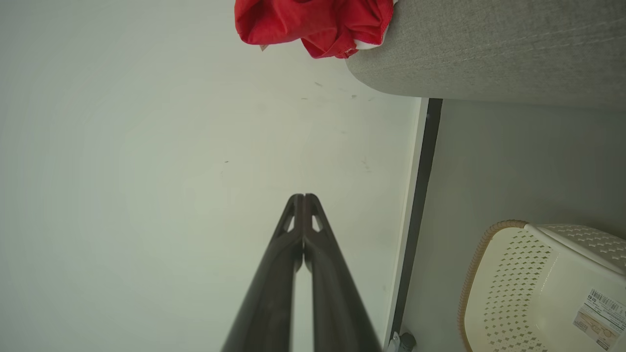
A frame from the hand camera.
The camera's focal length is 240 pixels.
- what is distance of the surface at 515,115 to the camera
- 444 millimetres
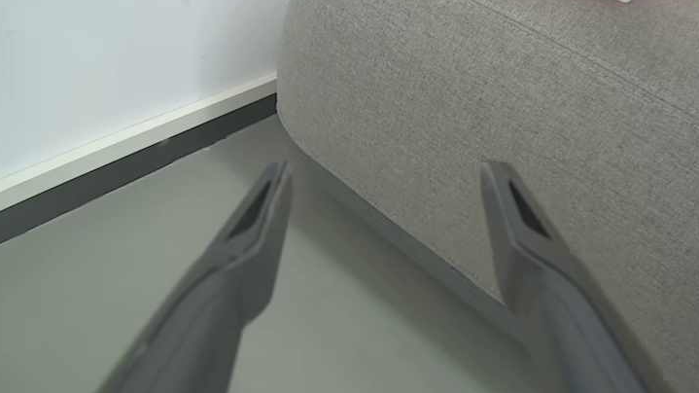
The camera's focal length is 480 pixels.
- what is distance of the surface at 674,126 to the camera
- 272 millimetres
